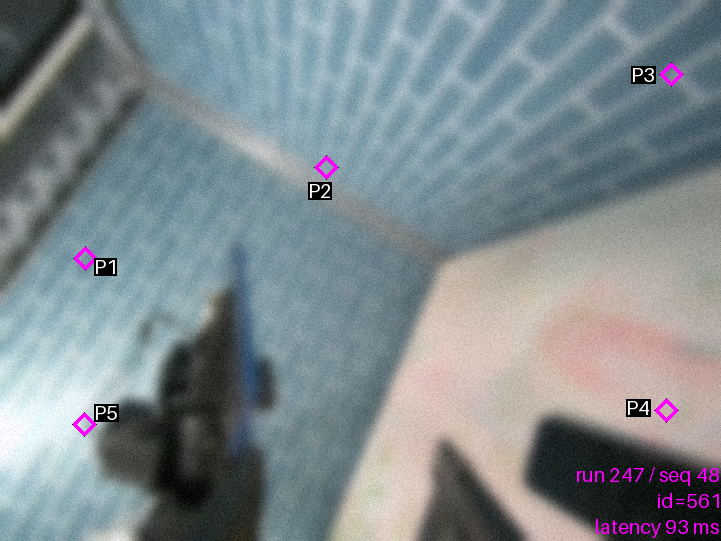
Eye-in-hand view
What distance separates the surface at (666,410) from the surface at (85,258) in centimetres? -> Estimated: 93.4 cm.
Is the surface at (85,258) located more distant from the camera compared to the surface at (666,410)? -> Yep
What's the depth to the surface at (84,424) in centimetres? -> Close to 59.0 cm.
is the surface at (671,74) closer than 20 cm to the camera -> Nope
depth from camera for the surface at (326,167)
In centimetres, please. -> Roughly 73.2 cm from the viewpoint.
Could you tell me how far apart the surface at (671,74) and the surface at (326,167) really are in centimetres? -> Looks like 56.6 cm.
